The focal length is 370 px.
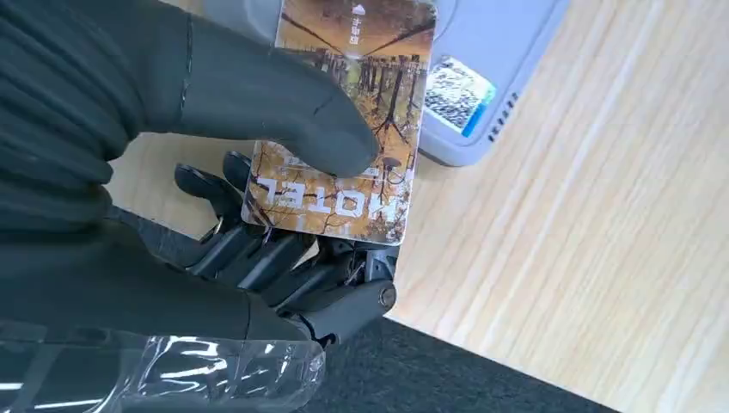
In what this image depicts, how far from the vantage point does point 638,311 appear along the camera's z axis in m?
0.20

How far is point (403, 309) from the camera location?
0.599 feet

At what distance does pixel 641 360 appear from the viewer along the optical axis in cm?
20.3
